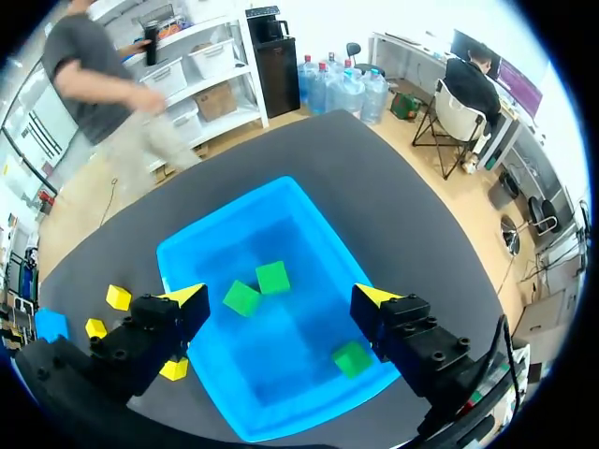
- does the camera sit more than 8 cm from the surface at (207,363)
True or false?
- True.
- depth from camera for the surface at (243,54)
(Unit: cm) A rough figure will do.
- That's 97 cm.
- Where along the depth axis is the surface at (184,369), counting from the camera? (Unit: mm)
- Maybe 170 mm.
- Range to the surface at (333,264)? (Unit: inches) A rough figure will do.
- I'd say 8 in.
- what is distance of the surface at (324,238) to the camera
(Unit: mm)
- The surface at (324,238) sits about 176 mm away.
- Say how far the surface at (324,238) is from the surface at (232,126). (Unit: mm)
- Around 1436 mm, point to point.
